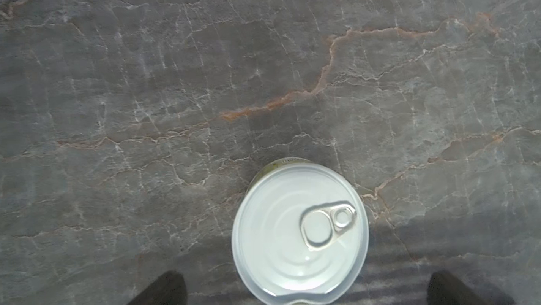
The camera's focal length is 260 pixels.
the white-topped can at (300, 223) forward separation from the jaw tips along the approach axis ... 0.04 m
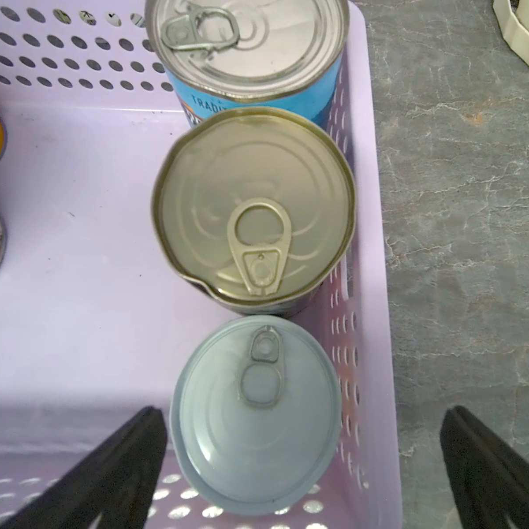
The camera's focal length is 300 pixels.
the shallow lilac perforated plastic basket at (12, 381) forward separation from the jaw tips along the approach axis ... 0.07 m
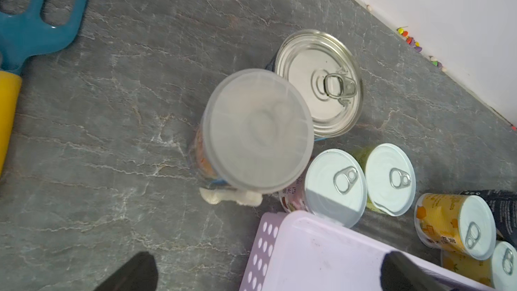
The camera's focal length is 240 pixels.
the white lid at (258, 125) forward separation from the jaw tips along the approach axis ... 0.05 m
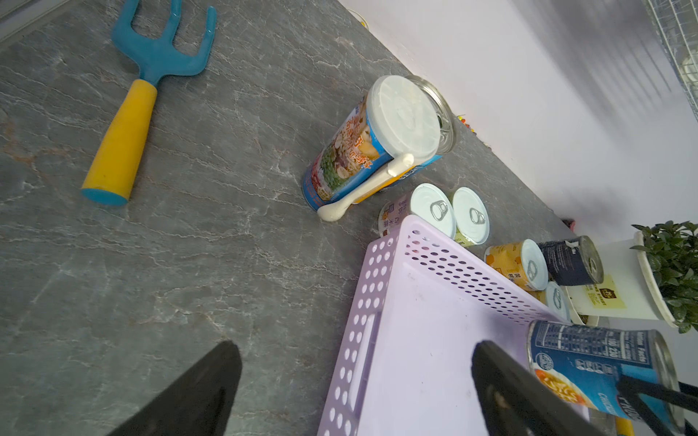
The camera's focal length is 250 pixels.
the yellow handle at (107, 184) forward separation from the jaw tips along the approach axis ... 0.10 m
